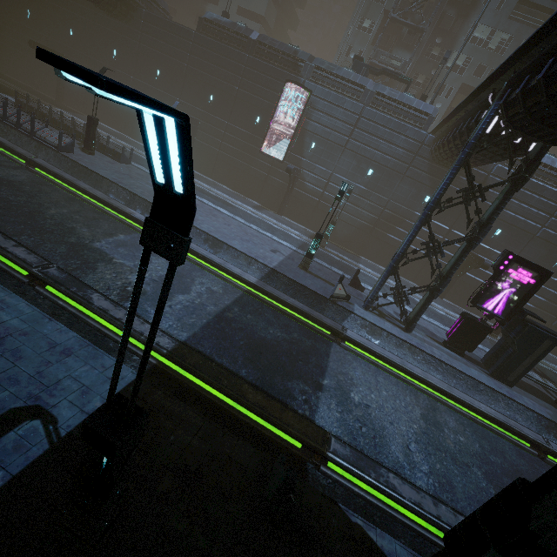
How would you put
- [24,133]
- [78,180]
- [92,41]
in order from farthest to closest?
[92,41] > [24,133] > [78,180]

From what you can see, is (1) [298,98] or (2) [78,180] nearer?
(2) [78,180]

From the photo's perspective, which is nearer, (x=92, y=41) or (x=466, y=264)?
(x=466, y=264)

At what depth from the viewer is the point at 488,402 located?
45.6 ft

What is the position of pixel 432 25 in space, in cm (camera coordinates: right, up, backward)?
(1738, 2844, -3133)

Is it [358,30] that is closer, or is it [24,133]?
[24,133]

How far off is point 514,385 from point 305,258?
44.9ft

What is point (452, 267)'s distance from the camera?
1417cm

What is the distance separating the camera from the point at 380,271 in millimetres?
26219

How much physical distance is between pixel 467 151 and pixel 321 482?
14.3 meters

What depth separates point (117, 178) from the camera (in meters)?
17.9

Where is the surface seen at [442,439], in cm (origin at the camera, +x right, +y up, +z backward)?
(634, -621, -1077)

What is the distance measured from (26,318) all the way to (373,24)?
4568 centimetres

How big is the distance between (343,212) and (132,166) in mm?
18912

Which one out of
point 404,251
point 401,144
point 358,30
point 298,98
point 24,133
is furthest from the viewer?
point 358,30

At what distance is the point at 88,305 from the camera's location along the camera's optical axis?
324 inches

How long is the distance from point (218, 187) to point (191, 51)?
44.4 feet

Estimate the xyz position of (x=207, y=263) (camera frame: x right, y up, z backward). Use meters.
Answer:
(-3.75, 0.80, -14.71)

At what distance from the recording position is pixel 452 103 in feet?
115

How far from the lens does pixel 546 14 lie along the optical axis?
3022 cm

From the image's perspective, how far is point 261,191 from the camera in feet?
97.6

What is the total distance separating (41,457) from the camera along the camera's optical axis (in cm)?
452

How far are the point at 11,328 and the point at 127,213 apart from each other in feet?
33.4
